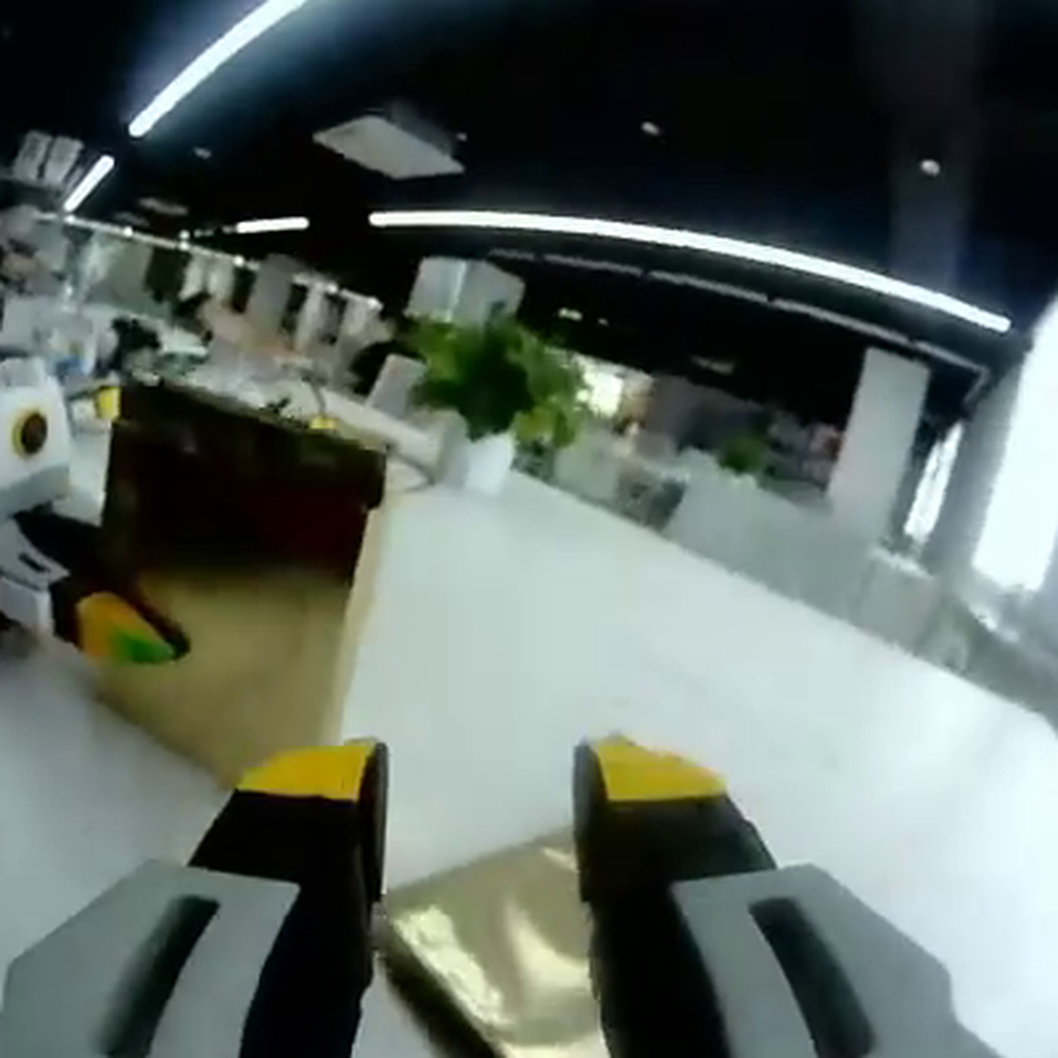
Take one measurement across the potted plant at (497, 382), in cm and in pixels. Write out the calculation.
Real size ~ 28.7 cm
Endpoints: (490, 319), (507, 471)
Apparent size = sqrt((507 - 490)**2 + (471 - 319)**2) = 153 px
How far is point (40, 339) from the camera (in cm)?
70.4
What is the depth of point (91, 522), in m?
0.263
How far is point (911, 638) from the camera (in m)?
1.979
